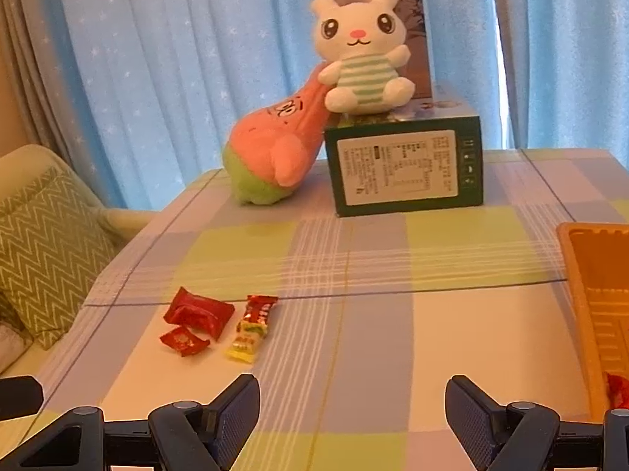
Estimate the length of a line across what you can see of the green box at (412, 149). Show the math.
Physical size: about 20.3 cm
Edge pixels: (327, 157), (481, 144)
Size in the image = sqrt((481 - 327)^2 + (157 - 144)^2) = 155 px
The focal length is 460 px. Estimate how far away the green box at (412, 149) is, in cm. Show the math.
Distance from the camera = focal length * physical size / size in the image = 460 * 20.3 / 155 = 60.2 cm
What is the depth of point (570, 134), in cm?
80.9
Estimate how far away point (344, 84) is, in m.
0.56
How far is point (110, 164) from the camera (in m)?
1.33
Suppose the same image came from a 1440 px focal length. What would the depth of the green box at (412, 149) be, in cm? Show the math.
Distance from the camera = focal length * physical size / size in the image = 1440 * 20.3 / 155 = 188.6 cm
